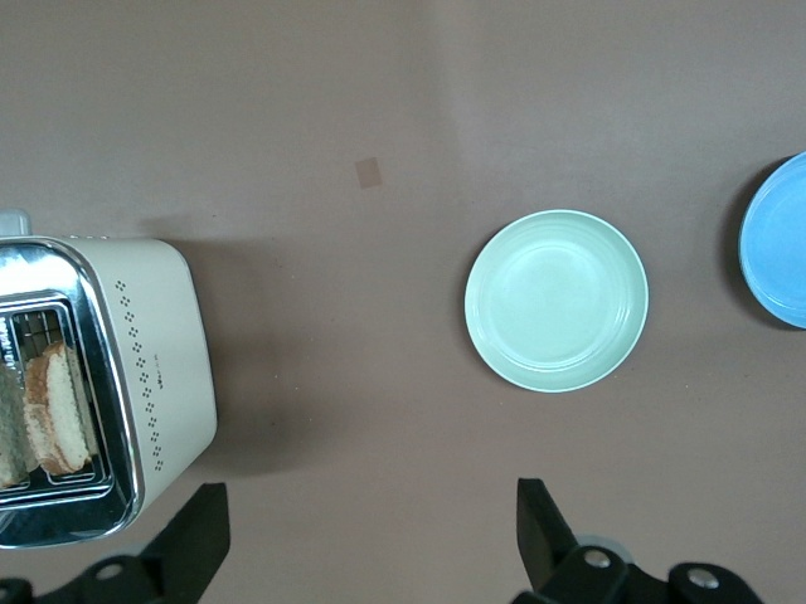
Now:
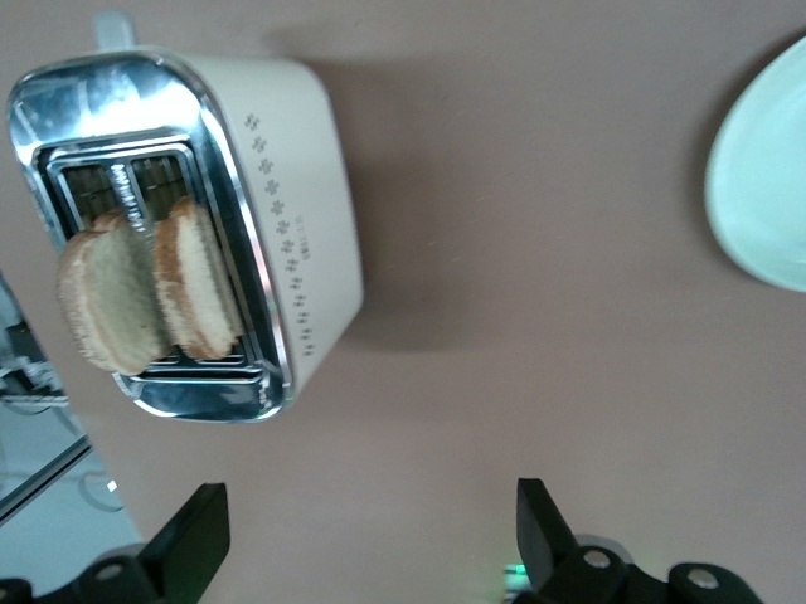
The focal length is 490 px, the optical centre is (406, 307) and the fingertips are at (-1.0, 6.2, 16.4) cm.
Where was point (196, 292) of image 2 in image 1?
[59, 414]
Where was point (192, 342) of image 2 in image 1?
[49, 456]
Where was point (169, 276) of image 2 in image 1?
[36, 399]
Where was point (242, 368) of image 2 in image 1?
[93, 485]
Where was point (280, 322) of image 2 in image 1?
[132, 440]
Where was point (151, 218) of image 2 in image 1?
[24, 358]
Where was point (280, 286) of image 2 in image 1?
[135, 409]
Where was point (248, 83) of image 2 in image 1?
[120, 258]
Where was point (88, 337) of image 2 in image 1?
out of view
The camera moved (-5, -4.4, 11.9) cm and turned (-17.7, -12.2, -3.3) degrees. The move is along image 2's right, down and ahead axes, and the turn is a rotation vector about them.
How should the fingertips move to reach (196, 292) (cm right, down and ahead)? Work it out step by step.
In image 1: (59, 414)
Lens distortion: small
With the camera's turn undone = (59, 414) rotated by (17.7, 12.2, 3.3) degrees = (200, 242)
Parallax in y = 242 - 292 = -50 px
Pixels from centre = 242 - 307 = -65 px
Depth = (focal length × move down - pixels from centre × move ahead) / parallax = (490 × (-4.4) - (-65) × 11.9) / (-50) = (-2156 - (-773.5)) / (-50) = -1382.5 / (-50) = 27.6 cm
Right of the camera = (x - centre x) × depth / focal length = (196 - 406) × 27.6 / 490 = -11.8 cm
Down from the camera = (y - centre y) × depth / focal length = (292 - 307) × 27.6 / 490 = -0.8 cm
From the fingertips = (right, down, depth) - fingertips = (-11.8, -0.8, 27.6) - (-1.0, 6.2, 16.4) = (-10.8, -7.0, 11.2) cm
Is that point where the fingertips would close? no
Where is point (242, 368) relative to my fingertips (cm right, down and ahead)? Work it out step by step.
In image 1: (93, 485)
Lens distortion: small
With the camera's turn undone = (93, 485) rotated by (17.7, 12.2, 3.3) degrees = (232, 304)
Parallax in y = 304 - 368 = -64 px
Pixels from centre = 304 - 307 = -3 px
Depth = (focal length × move down - pixels from centre × move ahead) / parallax = (490 × (-4.4) - (-3) × 11.9) / (-64) = (-2156 - (-35.7)) / (-64) = -2120.3 / (-64) = 33.1 cm
Right of the camera = (x - centre x) × depth / focal length = (242 - 406) × 33.1 / 490 = -11.1 cm
Down from the camera = (y - centre y) × depth / focal length = (368 - 307) × 33.1 / 490 = 4.1 cm
From the fingertips = (right, down, depth) - fingertips = (-11.1, 4.1, 33.1) - (-1.0, 6.2, 16.4) = (-10.1, -2.1, 16.7) cm
Is that point where the fingertips would close? no
